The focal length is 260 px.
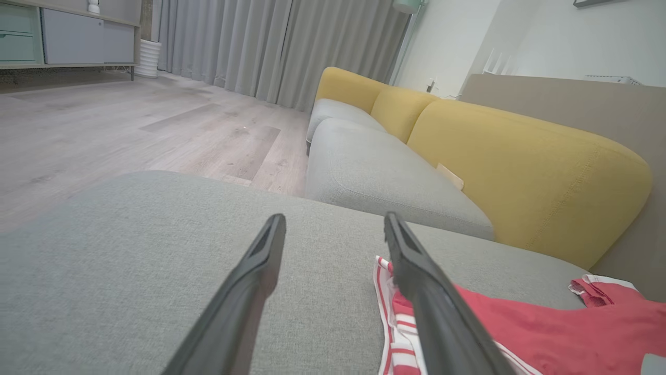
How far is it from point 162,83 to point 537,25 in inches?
131.90

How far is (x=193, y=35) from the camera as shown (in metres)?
3.190

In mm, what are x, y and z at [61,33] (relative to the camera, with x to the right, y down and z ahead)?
(-1742, -1064, 1503)

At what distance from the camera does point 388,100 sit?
2.304 meters

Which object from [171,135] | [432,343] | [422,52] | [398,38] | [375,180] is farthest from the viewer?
[398,38]

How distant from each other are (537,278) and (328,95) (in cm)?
271.3

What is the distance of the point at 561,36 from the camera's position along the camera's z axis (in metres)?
1.390

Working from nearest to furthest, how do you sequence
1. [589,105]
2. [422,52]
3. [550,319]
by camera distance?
[550,319] < [589,105] < [422,52]

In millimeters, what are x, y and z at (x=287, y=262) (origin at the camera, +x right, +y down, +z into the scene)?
(-52, 75, 297)

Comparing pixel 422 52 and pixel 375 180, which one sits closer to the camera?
pixel 375 180

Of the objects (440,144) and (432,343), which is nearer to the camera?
(432,343)

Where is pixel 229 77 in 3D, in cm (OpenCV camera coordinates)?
(-140.5, -164.8, 341.7)

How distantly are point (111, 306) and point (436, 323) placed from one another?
255 millimetres

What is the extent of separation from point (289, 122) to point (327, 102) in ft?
1.788

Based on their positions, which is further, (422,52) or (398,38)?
(398,38)

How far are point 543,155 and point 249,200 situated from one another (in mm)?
847

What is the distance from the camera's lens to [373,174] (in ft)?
2.545

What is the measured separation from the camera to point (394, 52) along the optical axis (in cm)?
344.9

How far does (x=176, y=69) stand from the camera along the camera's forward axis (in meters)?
3.346

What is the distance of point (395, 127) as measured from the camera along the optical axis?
1928mm

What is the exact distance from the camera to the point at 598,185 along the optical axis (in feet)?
2.092

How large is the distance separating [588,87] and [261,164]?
1553 mm

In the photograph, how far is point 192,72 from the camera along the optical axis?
11.070ft
